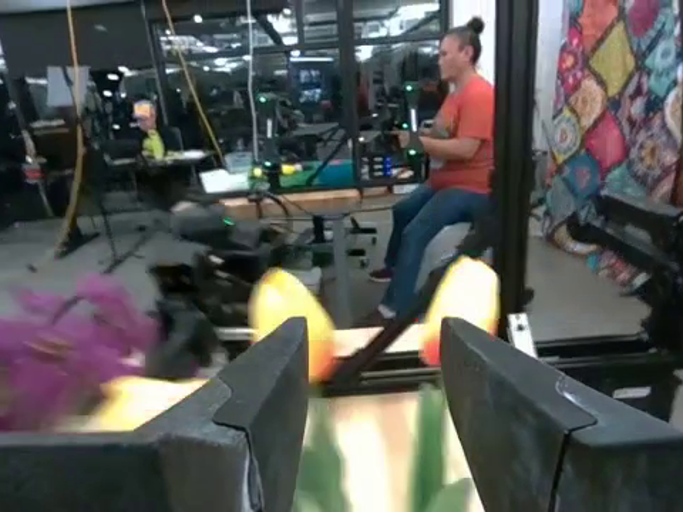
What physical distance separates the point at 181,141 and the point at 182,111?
0.277m

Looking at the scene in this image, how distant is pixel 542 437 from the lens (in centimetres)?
6.3

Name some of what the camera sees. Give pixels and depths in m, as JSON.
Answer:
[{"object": "table", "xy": [288, 206], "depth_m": 1.860}]

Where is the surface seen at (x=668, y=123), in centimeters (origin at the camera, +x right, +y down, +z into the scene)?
(162.1, -66.1, 230.7)

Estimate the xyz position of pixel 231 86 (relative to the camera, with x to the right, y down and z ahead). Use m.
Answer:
(-1.031, -1.584, 4.276)

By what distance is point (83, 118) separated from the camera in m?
3.838

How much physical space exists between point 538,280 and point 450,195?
112.5cm

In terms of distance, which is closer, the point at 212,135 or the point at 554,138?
the point at 554,138

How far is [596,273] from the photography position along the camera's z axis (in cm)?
300.9

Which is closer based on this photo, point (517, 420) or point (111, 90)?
point (517, 420)

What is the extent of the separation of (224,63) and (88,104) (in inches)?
49.01

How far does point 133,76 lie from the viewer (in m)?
4.204

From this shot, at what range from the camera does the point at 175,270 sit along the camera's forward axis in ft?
1.469

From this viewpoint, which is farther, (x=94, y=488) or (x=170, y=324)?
(x=170, y=324)

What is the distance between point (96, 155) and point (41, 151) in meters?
0.423

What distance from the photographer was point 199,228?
1.616 ft

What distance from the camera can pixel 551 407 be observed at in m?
0.064

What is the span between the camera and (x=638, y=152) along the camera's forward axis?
2.531 metres
